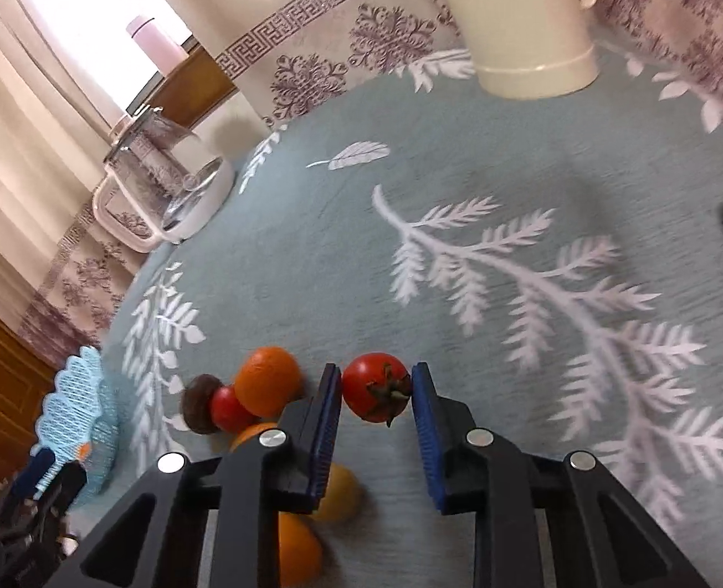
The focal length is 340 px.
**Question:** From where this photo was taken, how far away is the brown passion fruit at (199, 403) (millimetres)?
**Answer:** 184

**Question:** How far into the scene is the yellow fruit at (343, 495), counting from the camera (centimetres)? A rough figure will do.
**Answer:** 12

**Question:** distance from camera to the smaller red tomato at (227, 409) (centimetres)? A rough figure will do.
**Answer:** 18

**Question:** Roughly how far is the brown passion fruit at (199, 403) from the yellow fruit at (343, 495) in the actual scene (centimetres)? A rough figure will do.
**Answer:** 11

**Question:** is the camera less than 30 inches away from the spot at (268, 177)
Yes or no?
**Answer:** Yes

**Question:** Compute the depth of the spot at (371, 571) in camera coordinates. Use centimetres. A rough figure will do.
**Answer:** 11

